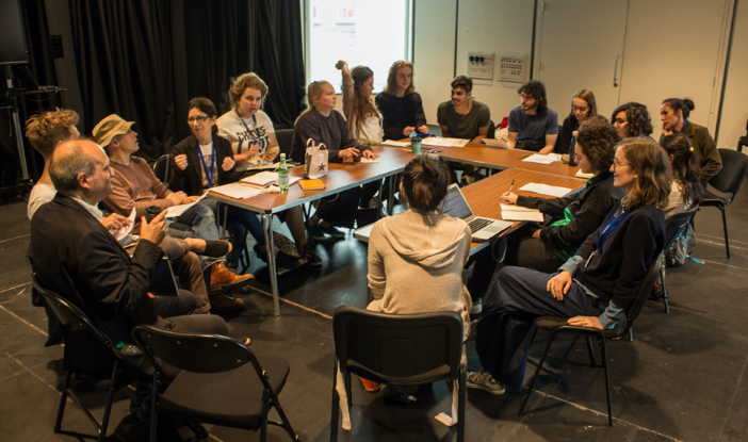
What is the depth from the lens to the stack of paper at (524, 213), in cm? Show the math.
Edges: (501, 211), (543, 215)
Real size across the view ≈ 23.4 cm
Size in pixels = √((543 - 501)² + (215 - 211)²) = 42 px
Focal length ≈ 560 px
Distance = focal length · real size / size in pixels = 560 · 23.4 / 42 = 312.0 cm
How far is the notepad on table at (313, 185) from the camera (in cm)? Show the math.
Edges: (299, 184), (325, 184)
Real size across the view ≈ 15.6 cm
Size in pixels = 325 - 299 = 26 px
Distance = focal length · real size / size in pixels = 560 · 15.6 / 26 = 336.0 cm
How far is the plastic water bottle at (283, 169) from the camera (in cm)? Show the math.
Edges: (282, 152), (283, 191)
Real size across the view ≈ 22.8 cm
Size in pixels = √((283 - 282)² + (191 - 152)²) = 39 px
Distance = focal length · real size / size in pixels = 560 · 22.8 / 39 = 327.4 cm
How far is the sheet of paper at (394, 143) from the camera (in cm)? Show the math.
Edges: (381, 142), (410, 144)
Real size across the view ≈ 25.4 cm
Size in pixels = √((410 - 381)² + (144 - 142)²) = 29 px
Distance = focal length · real size / size in pixels = 560 · 25.4 / 29 = 490.5 cm
